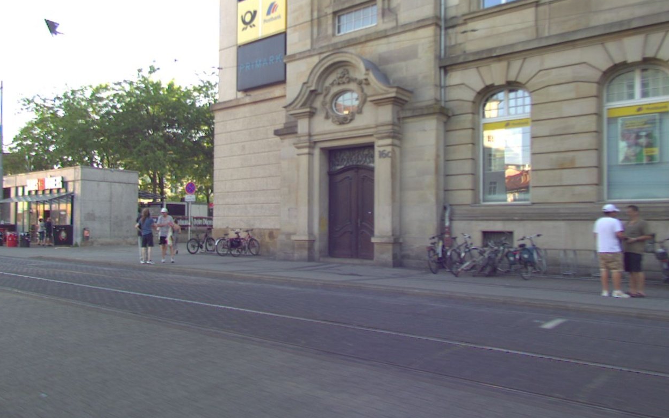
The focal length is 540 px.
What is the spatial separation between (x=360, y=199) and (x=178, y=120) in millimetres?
23372

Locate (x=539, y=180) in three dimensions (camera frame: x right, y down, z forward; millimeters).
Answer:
(5709, -781, 15803)

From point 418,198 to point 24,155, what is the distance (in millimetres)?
39911

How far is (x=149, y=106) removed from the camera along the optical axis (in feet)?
131

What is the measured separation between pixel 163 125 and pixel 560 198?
3367 cm

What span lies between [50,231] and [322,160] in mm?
20951

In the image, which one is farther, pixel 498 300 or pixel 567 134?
pixel 567 134

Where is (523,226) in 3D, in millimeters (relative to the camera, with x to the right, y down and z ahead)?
(5260, 473, 15766)

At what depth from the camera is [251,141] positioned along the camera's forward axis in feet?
77.4

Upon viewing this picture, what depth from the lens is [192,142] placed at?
140ft

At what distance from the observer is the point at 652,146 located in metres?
14.8

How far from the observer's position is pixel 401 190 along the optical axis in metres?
17.6

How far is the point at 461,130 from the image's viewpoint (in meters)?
17.2

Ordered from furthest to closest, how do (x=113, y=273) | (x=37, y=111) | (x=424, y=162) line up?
(x=37, y=111) > (x=424, y=162) > (x=113, y=273)

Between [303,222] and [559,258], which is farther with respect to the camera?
[303,222]

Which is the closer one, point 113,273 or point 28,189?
point 113,273

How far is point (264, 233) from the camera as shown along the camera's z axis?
23.0 meters

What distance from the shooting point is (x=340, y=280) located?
42.7 feet

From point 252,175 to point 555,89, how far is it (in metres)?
12.7

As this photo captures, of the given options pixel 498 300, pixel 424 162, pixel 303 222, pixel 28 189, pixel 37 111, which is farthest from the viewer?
pixel 37 111

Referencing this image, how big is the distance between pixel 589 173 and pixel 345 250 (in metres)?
8.02

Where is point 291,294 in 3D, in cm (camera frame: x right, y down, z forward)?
(-89, 170, 1089)

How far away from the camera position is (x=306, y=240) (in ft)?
62.3
